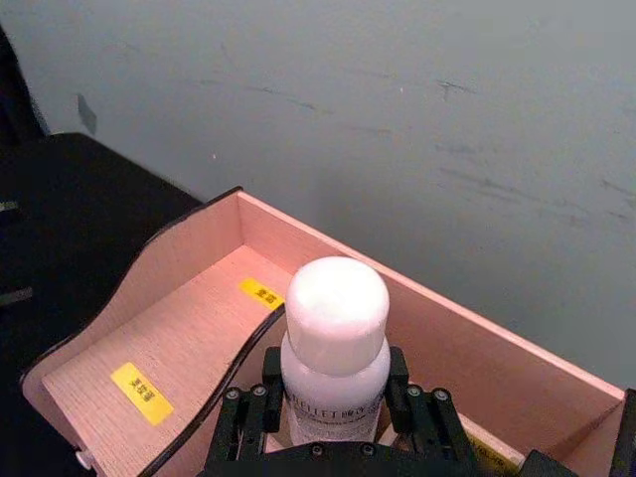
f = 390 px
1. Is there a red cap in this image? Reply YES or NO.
NO
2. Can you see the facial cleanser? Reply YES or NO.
YES
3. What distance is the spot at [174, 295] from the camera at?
29.7 centimetres
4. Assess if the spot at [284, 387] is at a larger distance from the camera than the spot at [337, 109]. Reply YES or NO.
NO
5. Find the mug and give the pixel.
Not in view
